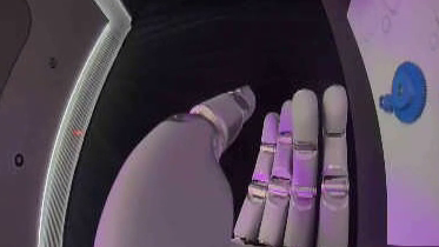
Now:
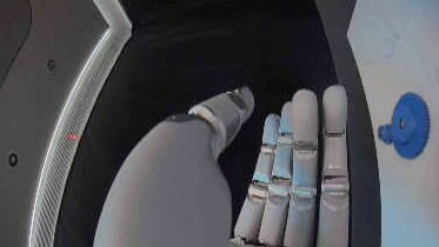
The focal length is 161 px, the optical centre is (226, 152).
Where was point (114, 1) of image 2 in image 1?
out of view
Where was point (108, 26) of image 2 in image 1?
[108, 21]
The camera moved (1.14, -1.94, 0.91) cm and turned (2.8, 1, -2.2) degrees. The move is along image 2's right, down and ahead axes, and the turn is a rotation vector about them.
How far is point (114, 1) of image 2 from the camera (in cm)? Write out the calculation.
Match in image 1: out of view, so can't triangulate
Depth ≈ 93.5 cm
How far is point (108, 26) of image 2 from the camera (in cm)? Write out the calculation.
Match in image 1: (108, 21)
Lens distortion: too large to triangulate
Depth ≈ 101.2 cm
